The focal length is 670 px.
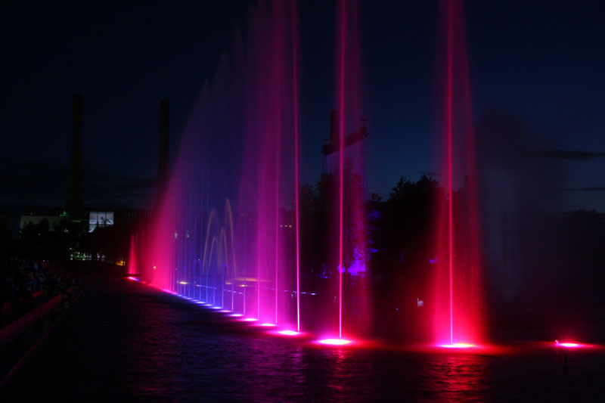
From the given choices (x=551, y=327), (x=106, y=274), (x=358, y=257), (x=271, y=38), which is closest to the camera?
(x=551, y=327)

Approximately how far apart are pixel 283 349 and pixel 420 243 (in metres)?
19.4

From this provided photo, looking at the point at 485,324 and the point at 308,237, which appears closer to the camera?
the point at 485,324

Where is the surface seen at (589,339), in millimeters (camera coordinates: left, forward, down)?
(-6951, 16141, 3334)

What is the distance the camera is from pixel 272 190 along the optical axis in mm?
27734

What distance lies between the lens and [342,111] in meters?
19.9

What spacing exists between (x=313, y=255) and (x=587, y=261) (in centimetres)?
2329

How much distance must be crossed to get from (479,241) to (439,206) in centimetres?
539

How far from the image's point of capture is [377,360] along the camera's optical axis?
11930 millimetres

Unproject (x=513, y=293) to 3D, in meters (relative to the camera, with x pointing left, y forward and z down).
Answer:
(-12.19, 38.56, 5.34)

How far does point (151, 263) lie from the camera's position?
2477 inches

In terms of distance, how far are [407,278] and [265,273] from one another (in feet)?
75.8

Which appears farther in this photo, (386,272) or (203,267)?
(203,267)

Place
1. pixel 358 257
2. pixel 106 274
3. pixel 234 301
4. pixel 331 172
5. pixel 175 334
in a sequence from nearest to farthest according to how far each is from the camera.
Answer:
pixel 175 334, pixel 234 301, pixel 358 257, pixel 331 172, pixel 106 274

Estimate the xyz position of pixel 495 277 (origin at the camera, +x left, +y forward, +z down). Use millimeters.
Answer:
(-11091, 38250, 4384)

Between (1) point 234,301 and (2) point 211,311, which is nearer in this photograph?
(2) point 211,311

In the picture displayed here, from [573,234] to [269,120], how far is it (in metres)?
35.1

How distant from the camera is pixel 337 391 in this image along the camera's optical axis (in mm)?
9000

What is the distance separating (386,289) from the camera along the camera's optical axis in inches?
1227

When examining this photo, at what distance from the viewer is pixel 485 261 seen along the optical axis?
3756cm

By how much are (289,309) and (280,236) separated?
18.9 m

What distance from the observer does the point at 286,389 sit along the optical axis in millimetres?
9180

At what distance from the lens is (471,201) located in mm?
35906
